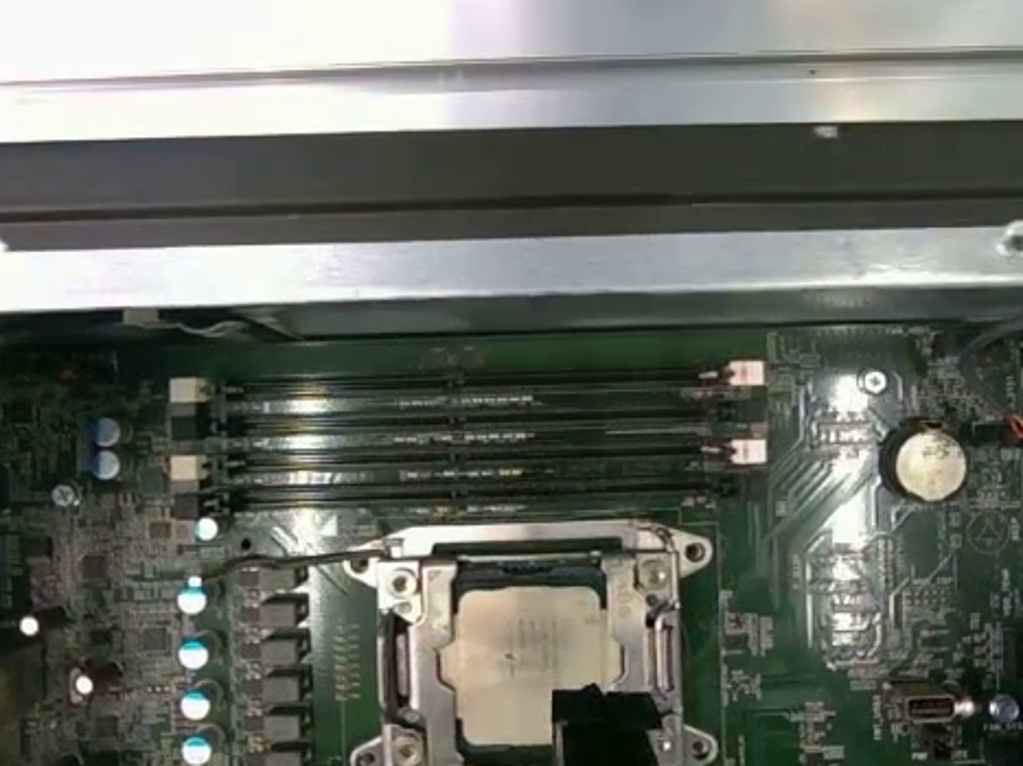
Moving the green motherboard at (x=815, y=585) horizontally to reach the cpu at (x=535, y=664): right or left?
A: left
B: right
A
Hey, quick question: would the round coin battery at (x=923, y=462) be too wide for the gripper if the fingers open to 0.055m?
A: No
B: Yes
A
Toward which side of the frame must the round coin battery at (x=923, y=462) be moved to get to the square metal-framed socket at (x=401, y=668)? Select left or right.
A: left
B: right
A
To get to the green motherboard at (x=815, y=585), what vertical direction in the photo does the round coin battery at (x=923, y=462) need to move in?
A: down
B: up
A
Looking at the picture, is the cpu at (x=535, y=664) down or up from the round coin battery at (x=923, y=462)? Just say which.
A: down
B: up
A
For reaching the square metal-framed socket at (x=401, y=668), does the round coin battery at (x=923, y=462) go up or down in the picture?
A: up
B: down
B
